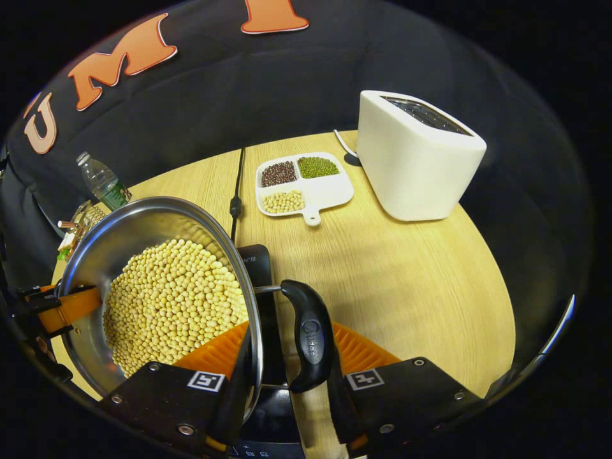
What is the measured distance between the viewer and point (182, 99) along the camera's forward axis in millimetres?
333

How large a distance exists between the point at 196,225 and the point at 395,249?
0.24 m

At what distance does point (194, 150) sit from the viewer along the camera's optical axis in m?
0.48

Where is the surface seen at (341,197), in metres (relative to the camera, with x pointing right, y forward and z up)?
(0.054, 0.304, 0.054)

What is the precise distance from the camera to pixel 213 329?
0.14 meters

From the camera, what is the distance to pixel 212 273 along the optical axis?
17.5cm

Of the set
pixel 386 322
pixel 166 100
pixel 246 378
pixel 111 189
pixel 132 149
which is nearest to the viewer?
pixel 246 378

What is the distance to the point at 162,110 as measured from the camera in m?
0.34

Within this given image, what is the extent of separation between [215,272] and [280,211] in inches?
5.90

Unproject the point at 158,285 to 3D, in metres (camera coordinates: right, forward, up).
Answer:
(-0.152, 0.164, -0.067)

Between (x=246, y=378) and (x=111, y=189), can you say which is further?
(x=111, y=189)

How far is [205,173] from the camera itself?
40.0cm

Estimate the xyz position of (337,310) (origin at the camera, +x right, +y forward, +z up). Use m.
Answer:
(0.038, 0.214, -0.104)

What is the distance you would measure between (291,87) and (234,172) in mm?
285

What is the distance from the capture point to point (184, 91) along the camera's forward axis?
1.030 ft

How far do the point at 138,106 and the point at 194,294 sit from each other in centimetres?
55.1

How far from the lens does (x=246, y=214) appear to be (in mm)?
314

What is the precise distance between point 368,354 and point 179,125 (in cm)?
61.6

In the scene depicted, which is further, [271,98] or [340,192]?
[271,98]

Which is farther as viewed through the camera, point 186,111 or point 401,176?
point 186,111

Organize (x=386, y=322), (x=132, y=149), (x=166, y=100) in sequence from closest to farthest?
1. (x=386, y=322)
2. (x=166, y=100)
3. (x=132, y=149)

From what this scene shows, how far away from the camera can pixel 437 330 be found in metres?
0.18

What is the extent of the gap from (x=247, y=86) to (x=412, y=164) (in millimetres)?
424
